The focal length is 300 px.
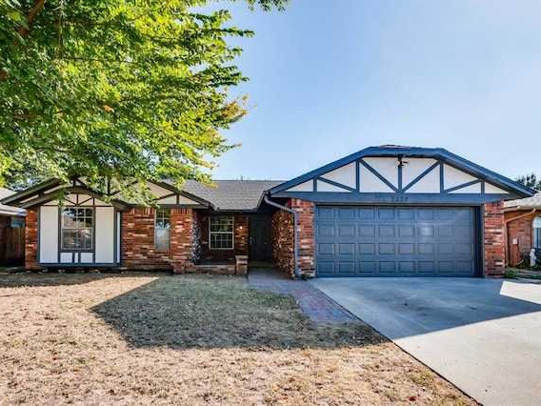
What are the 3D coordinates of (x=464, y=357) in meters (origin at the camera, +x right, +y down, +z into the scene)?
(2.27, 1.82, 3.64)

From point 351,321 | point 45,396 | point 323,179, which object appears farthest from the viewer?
point 323,179

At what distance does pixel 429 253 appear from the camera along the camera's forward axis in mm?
9868

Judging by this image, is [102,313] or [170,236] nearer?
[102,313]

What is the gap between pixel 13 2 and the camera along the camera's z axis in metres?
2.60

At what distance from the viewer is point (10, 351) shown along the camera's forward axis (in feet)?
11.7

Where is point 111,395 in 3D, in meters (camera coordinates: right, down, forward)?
(-1.44, 1.74, 2.67)

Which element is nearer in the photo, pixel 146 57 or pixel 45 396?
pixel 45 396

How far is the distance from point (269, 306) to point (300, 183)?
448 cm

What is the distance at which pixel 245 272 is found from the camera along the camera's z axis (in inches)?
415

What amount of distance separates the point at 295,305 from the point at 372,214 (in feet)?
16.1

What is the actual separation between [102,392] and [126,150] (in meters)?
4.13

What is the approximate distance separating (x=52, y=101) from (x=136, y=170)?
270 centimetres

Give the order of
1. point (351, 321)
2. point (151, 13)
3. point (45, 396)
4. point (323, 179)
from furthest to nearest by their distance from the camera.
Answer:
point (323, 179)
point (351, 321)
point (151, 13)
point (45, 396)

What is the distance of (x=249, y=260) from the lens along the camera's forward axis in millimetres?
14716

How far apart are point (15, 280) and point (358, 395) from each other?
10.2 meters

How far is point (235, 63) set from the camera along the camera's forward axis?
4.44 meters

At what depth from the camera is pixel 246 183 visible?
17.2 metres

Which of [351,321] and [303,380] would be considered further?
[351,321]

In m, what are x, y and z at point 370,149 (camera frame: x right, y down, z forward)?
(3.04, -1.65, 9.40)

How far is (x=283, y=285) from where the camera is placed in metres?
8.37

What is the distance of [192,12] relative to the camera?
3570 millimetres

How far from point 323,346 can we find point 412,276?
6.94 m
